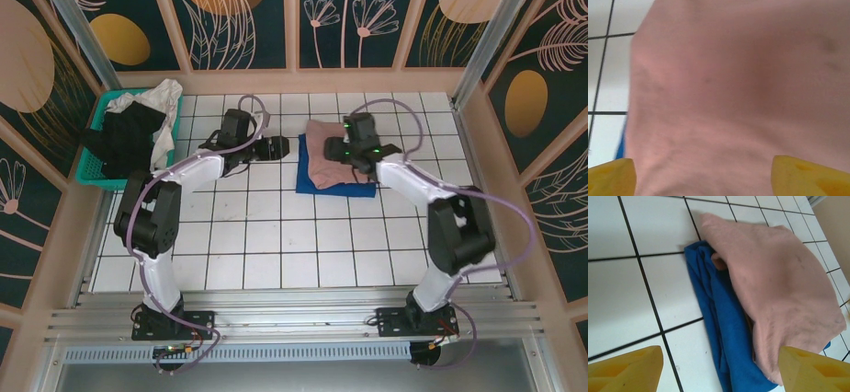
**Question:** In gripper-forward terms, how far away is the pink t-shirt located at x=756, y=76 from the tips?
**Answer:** ~13.8 centimetres.

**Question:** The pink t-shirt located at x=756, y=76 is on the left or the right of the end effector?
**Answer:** Right.

